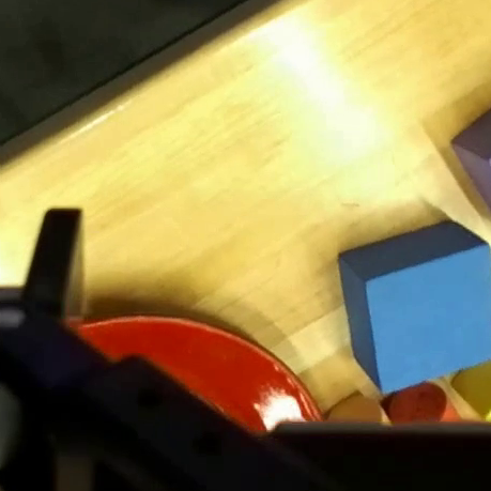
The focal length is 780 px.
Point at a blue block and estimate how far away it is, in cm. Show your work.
Position in the image: (427, 312)
Edges: (402, 234), (444, 376)
Apparent span = √((444 − 402)² + (376 − 234)²) = 148 px
Real span ≈ 8.4 cm
Depth = focal length × real span / apparent span = 780 × 8.4 / 148 = 44.3 cm
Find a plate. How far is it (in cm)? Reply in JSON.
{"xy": [187, 353], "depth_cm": 44.5}
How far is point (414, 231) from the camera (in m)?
0.469
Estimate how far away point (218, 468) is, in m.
0.080
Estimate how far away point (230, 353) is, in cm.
44.5
